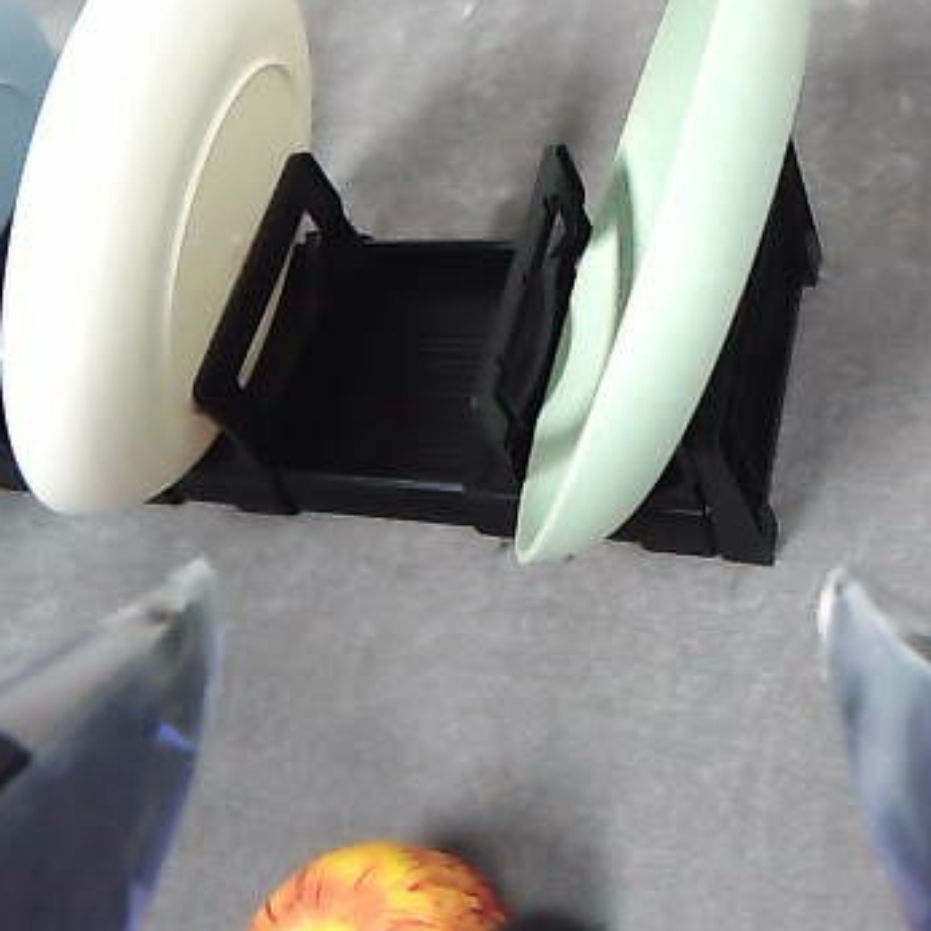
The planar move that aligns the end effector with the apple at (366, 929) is 3.8 centimetres left and 15.8 centimetres down.
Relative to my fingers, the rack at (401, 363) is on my left.
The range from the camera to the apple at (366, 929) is 29.1 centimetres.
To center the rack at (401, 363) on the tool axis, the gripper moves 4.7 centimetres left and 9.2 centimetres down.
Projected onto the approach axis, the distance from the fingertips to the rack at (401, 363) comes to 31.6 centimetres.
